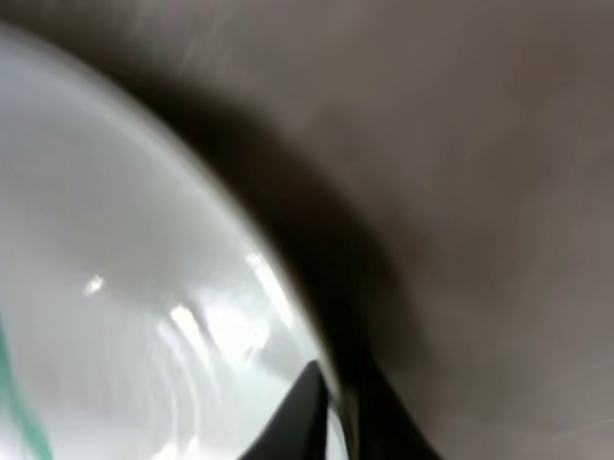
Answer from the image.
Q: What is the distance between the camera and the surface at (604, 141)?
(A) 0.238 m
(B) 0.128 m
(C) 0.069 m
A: C
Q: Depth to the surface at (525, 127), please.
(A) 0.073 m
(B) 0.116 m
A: A
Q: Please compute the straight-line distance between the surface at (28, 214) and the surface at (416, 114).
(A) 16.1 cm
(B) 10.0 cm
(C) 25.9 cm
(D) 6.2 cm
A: B
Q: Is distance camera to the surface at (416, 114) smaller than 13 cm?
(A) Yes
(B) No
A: A
